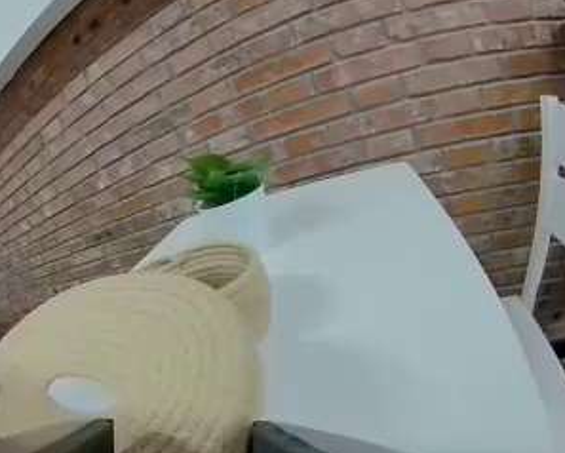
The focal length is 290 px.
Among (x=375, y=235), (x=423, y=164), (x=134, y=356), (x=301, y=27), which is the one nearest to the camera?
(x=134, y=356)

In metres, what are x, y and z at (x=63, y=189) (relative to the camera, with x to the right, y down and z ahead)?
(-0.782, -0.174, 0.870)

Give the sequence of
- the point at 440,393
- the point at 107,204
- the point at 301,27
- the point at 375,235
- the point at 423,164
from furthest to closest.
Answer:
1. the point at 107,204
2. the point at 423,164
3. the point at 301,27
4. the point at 375,235
5. the point at 440,393

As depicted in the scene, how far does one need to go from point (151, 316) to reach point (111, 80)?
865 mm

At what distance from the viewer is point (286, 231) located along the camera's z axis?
0.53 meters

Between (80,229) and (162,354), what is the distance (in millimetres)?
1095

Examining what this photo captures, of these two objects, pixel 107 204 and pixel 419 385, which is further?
pixel 107 204

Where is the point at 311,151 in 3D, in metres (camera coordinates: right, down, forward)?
(0.072, -0.183, 0.742)

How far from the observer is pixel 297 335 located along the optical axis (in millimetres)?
282

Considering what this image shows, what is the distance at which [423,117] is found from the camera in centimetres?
67.9

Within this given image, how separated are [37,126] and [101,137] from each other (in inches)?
12.01

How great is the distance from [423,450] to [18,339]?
0.855 feet

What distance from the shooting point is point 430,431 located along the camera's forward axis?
16.5cm

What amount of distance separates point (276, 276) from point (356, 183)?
0.33 metres

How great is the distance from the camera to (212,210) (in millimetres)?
419

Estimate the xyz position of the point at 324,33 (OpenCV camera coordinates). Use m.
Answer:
(0.114, -0.427, 0.635)

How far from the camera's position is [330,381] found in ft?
0.73

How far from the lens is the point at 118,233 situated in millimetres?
911

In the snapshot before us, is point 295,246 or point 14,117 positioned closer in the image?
point 295,246

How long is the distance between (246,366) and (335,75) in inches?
27.77

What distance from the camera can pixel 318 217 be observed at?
0.54 meters

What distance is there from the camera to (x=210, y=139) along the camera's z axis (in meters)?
0.76

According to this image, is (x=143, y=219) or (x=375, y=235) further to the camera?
(x=143, y=219)
